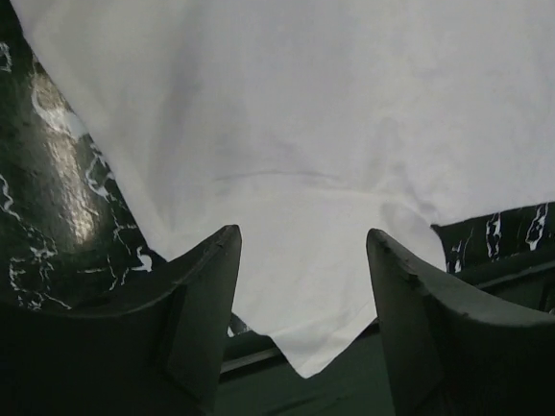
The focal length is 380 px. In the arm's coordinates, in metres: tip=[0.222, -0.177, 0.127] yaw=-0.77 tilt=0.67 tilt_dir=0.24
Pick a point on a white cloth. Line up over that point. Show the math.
White cloth: at (308, 101)
Spot straight below the gripper: (237, 167)
Offset right in the picture ≈ 0.050 m
Offset up in the picture ≈ 0.043 m
Picture right, in the arm's axes = (cos(yaw), sin(yaw)) = (cos(-0.77), sin(-0.77)) = (0.718, -0.696)
Picture up, in the arm's axes = (-sin(yaw), cos(yaw)) = (0.696, 0.718)
Move = offset right × picture right + offset up × picture up = 0.050 × (0.718, -0.696) + 0.043 × (0.696, 0.718) = (0.066, -0.004) m
Target = tip + move = (0.222, -0.177) + (0.066, -0.004) = (0.288, -0.181) m
Length of the move = √(0.066² + (-0.004)²) = 0.066 m
Already lined up (within 0.02 m)? 0.066 ≥ 0.02, so no
